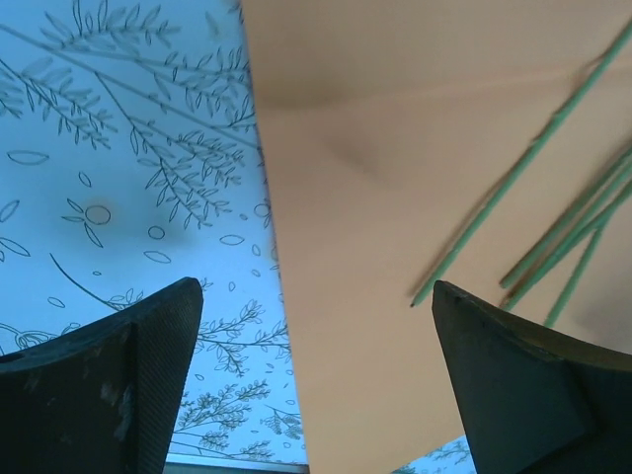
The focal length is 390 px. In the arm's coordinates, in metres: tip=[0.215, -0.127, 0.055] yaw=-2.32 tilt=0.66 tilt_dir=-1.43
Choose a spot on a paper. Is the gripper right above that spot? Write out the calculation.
Paper: at (396, 113)
Spot straight below the gripper: (277, 248)
Gap right in the picture ≈ 0.059 m
Gap up in the picture ≈ 0.060 m
Picture right, in the arm's axes = (cos(yaw), sin(yaw)) = (cos(-2.32), sin(-2.32)) = (-0.681, -0.732)
Picture up, in the arm's axes = (-sin(yaw), cos(yaw)) = (0.732, -0.681)
Move = gap right × picture right + gap up × picture up = 0.059 × (-0.681, -0.732) + 0.060 × (0.732, -0.681) = (0.004, -0.084) m
Goal = tip + move = (0.215, -0.127) + (0.004, -0.084) = (0.219, -0.211) m
Distance to move = √(0.004² + (-0.084)²) = 0.084 m
Lined up (within 0.02 m)? 0.084 ≥ 0.02, so no
